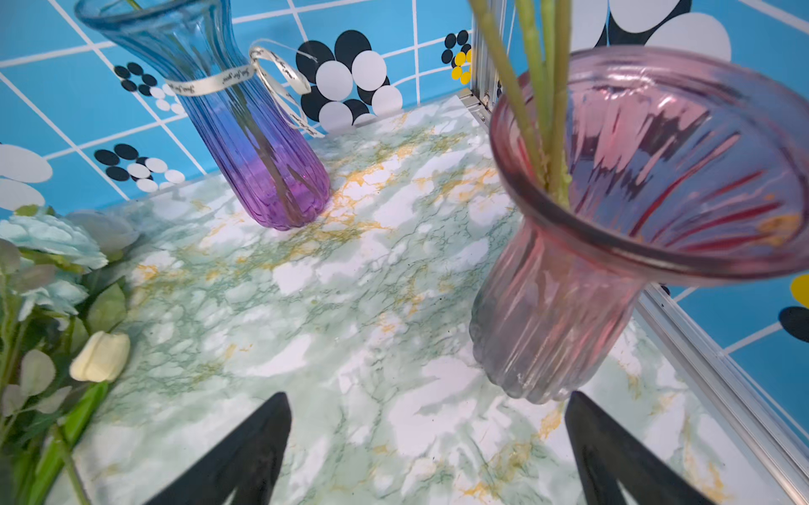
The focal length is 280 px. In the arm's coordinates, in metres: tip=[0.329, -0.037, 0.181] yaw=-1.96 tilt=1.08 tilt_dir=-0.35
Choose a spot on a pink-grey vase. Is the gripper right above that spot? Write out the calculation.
Pink-grey vase: at (689, 134)
Where the gripper would land: (438, 440)
Error right in the image ~ 0.109 m
Error up in the image ~ 0.086 m
Image right, in the arm's axes = (cos(yaw), sin(yaw)) = (cos(-1.96), sin(-1.96)) = (-0.379, -0.925)
Image up, in the arm's axes = (-sin(yaw), cos(yaw)) = (0.925, -0.379)
Move = error right * image right + error up * image up = 0.109 * (-0.379, -0.925) + 0.086 * (0.925, -0.379) = (0.038, -0.133) m
New position = tip + move = (0.329, -0.037) + (0.038, -0.133) = (0.367, -0.170) m
Distance to move = sqrt(0.038**2 + (-0.133)**2) = 0.138 m
Lined up (within 0.02 m)? 0.138 >= 0.02, so no
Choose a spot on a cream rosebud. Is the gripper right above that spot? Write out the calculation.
Cream rosebud: at (99, 362)
Where the gripper would land: (438, 440)
Error right in the image ~ -0.317 m
Error up in the image ~ 0.056 m
Image right, in the arm's axes = (cos(yaw), sin(yaw)) = (cos(-1.96), sin(-1.96)) = (-0.379, -0.925)
Image up, in the arm's axes = (-sin(yaw), cos(yaw)) = (0.925, -0.379)
Move = error right * image right + error up * image up = -0.317 * (-0.379, -0.925) + 0.056 * (0.925, -0.379) = (0.172, 0.272) m
New position = tip + move = (0.329, -0.037) + (0.172, 0.272) = (0.501, 0.235) m
Distance to move = sqrt(0.172**2 + 0.272**2) = 0.322 m
Lined up (within 0.02 m)? 0.322 >= 0.02, so no
